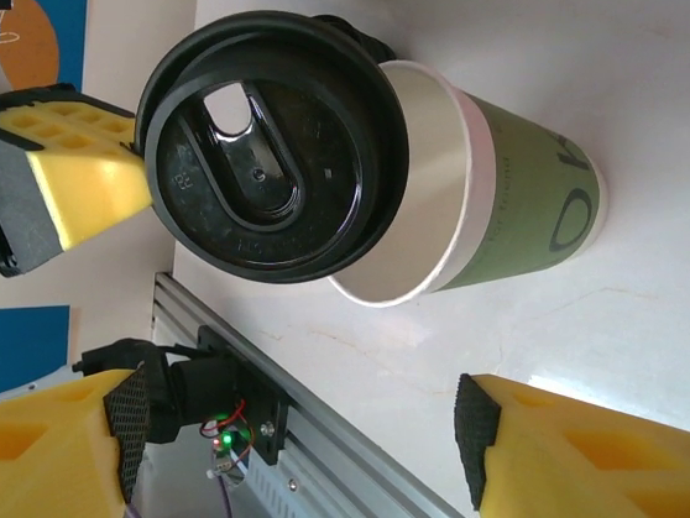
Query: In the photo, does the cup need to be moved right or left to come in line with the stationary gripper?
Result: left
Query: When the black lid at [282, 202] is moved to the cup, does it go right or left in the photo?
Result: right
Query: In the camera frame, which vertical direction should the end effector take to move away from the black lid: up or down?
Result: down
